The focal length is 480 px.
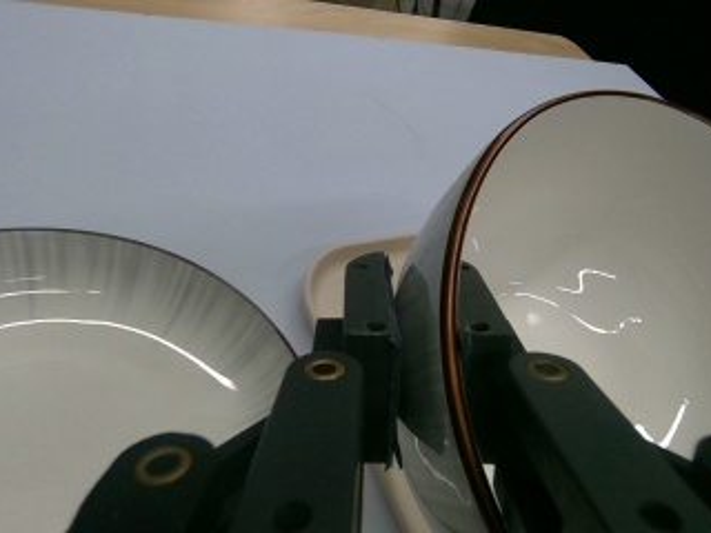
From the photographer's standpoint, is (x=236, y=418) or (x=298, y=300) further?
(x=298, y=300)

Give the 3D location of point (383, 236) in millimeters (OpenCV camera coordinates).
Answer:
(15, -16, 260)

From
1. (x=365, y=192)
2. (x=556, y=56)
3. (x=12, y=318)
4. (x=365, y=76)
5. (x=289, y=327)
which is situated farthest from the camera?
(x=556, y=56)

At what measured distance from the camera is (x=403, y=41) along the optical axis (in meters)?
0.445

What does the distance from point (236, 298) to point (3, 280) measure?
0.082 meters

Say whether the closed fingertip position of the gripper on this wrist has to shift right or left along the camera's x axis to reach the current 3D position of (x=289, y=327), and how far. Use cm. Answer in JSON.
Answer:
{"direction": "left", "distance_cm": 4.0}

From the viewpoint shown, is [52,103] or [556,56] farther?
[556,56]

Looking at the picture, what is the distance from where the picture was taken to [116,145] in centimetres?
25.3

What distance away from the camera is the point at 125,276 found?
0.186 m

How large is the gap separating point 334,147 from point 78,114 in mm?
146

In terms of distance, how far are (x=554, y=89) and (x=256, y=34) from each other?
1.010ft

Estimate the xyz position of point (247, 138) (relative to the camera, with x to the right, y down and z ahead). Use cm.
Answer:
(-6.5, -7.7, 29.0)

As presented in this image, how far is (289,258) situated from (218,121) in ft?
0.355

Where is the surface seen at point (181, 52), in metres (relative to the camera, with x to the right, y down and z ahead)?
(-0.116, -0.143, 0.321)

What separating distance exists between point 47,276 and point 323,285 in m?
0.115

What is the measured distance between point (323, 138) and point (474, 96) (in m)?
0.180

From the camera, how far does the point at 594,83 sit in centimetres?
54.6

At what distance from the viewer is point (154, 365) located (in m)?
0.184

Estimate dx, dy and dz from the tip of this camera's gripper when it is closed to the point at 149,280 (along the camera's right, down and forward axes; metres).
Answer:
(-0.090, -0.002, 0.075)

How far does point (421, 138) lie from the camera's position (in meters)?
0.355

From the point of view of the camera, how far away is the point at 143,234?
225mm

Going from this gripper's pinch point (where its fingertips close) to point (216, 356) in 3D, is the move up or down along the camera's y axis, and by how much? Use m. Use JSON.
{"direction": "down", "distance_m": 0.028}

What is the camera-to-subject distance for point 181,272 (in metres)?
0.189

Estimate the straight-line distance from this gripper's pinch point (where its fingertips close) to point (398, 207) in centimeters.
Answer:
19.0

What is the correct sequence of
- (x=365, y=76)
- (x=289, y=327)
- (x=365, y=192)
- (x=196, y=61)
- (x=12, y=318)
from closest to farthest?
(x=12, y=318) < (x=289, y=327) < (x=365, y=192) < (x=196, y=61) < (x=365, y=76)

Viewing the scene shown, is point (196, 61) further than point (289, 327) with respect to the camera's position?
Yes

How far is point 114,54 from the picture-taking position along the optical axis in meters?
0.297
